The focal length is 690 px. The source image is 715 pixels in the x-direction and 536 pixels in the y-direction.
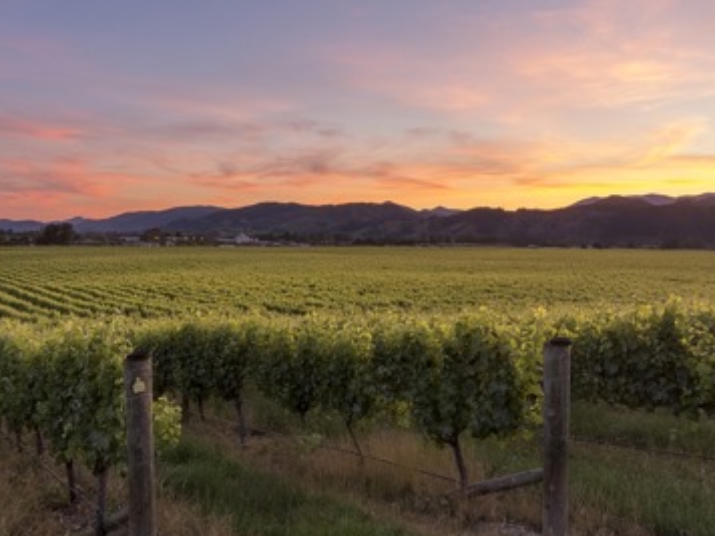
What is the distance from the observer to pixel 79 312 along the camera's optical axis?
40.8 metres

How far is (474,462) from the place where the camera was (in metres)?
9.69

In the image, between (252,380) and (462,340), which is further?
(252,380)

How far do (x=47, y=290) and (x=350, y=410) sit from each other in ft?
179

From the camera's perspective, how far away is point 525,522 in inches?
297

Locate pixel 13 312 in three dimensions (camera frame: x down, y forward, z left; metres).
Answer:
(2.77, 41.82, 21.37)

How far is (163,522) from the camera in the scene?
688 cm

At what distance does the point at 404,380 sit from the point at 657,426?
5425 mm

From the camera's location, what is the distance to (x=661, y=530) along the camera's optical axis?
7.00 m

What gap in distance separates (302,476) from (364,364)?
1941mm

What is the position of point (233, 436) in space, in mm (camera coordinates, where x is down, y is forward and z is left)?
(3265, 13149, 2392)

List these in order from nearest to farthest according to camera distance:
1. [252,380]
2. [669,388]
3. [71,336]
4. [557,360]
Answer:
[557,360] < [71,336] < [669,388] < [252,380]

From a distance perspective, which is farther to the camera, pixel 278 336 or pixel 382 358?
pixel 278 336

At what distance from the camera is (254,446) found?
12.0 m

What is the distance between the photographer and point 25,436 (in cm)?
1449

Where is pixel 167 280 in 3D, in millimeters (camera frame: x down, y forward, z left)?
(1224, 66021, 18355)

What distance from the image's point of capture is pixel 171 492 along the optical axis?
325 inches

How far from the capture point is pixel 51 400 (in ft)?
27.1

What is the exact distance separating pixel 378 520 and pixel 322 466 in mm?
2778

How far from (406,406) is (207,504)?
3.06 metres

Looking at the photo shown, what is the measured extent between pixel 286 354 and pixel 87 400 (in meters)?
4.95

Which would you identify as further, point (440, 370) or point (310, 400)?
point (310, 400)

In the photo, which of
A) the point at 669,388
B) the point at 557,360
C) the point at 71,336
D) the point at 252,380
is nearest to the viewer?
the point at 557,360
